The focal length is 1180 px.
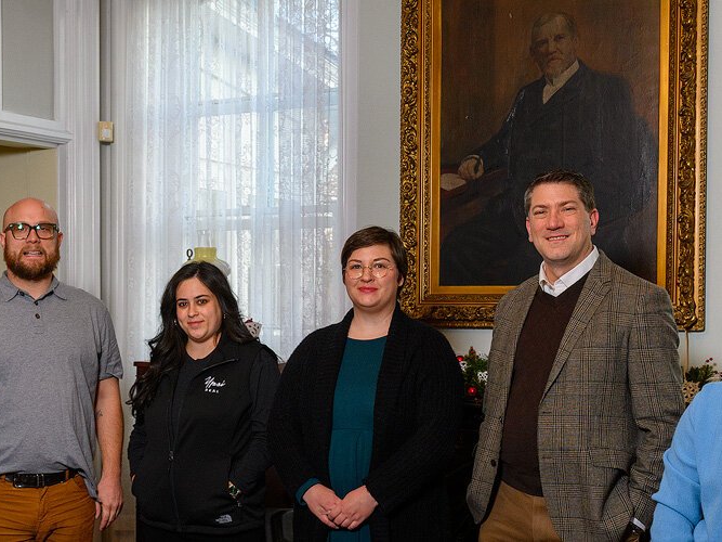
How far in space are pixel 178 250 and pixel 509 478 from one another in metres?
3.10

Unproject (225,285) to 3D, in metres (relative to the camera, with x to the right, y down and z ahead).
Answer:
(-0.36, 0.04, 3.10)

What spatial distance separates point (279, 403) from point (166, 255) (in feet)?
9.39

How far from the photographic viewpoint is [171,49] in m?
5.72

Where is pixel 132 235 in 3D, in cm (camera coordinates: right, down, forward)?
(-115, -18, 585)

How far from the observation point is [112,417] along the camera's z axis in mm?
3335

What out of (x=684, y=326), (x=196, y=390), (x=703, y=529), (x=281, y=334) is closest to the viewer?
(x=703, y=529)

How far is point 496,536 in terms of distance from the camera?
2.96 m

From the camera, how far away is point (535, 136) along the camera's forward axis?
481 cm

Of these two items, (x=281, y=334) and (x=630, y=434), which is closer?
(x=630, y=434)

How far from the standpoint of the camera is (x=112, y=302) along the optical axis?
587 cm

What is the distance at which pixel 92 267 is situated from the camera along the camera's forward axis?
18.7 feet

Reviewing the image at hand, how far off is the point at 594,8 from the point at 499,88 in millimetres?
472

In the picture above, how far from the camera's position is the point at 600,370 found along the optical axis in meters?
2.81

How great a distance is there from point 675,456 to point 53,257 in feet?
5.51

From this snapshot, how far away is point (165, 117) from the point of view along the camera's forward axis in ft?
18.8

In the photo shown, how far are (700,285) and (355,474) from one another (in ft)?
6.94

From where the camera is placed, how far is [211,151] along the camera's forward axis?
5650 mm

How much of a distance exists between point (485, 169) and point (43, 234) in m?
2.24

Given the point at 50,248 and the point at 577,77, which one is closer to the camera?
the point at 50,248

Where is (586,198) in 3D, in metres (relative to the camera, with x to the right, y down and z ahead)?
(0.53, -0.17, 2.93)

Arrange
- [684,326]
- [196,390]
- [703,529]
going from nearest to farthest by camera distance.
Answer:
[703,529], [196,390], [684,326]

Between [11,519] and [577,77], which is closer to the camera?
[11,519]
